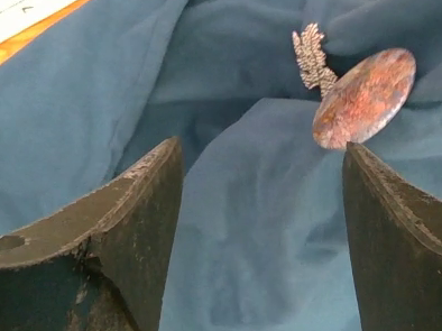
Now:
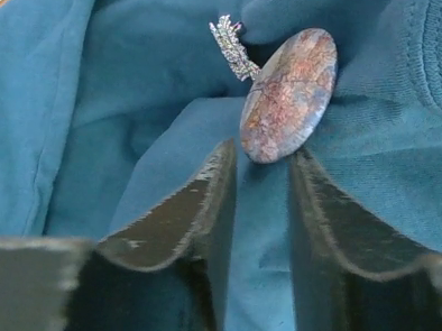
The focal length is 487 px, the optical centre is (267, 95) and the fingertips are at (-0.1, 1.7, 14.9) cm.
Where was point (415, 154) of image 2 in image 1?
out of view
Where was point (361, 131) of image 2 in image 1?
[426, 135]
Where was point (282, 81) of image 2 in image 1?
[360, 86]
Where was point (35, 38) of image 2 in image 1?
[131, 21]
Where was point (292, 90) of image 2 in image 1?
[370, 93]
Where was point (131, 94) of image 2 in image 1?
[203, 85]
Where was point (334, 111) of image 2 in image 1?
[406, 114]
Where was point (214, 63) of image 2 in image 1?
[283, 70]
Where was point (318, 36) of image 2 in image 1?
[399, 54]
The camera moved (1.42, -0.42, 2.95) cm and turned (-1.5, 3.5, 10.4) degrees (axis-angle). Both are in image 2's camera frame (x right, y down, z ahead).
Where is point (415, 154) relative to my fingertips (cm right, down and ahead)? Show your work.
Match in image 1: out of view, so can't triangulate
Estimated depth ≈ 14.2 cm
Right of the camera = (x − centre x) × depth / focal length = (415 − 267) × 14.2 / 487 = 4.3 cm
Down from the camera = (y − centre y) × depth / focal length = (154 − 95) × 14.2 / 487 = 1.7 cm
From the fingertips = (right, down, depth) − fingertips = (4.3, 1.7, 14.2) − (-0.1, 1.7, 14.9) = (4.4, 0.0, -0.7) cm
Would closing now pinch that exact spot? maybe
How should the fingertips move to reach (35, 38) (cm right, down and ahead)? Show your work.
Match in image 1: (131, 21)
Lens distortion: small
Corrected for the turn = (131, 21) rotated by (1.5, -3.5, -10.4) degrees = (85, 36)
Shift in x = 85 − 35 = 50 px
Pixels from centre = 85 − 267 = -182 px
Depth = (focal length × move right − pixels from centre × move ahead) / shift = (487 × 1.42 − (-182) × 2.95) / 50 = (691.54 − (-536.9)) / 50 = 1228.44 / 50 = 24.6 cm
Right of the camera = (x − centre x) × depth / focal length = (35 − 267) × 24.6 / 487 = -11.7 cm
Down from the camera = (y − centre y) × depth / focal length = (38 − 95) × 24.6 / 487 = -2.9 cm
From the fingertips = (right, down, depth) − fingertips = (-11.7, -2.9, 24.6) − (-0.1, 1.7, 14.9) = (-11.6, -4.6, 9.7) cm
Would closing now pinch that exact spot? no
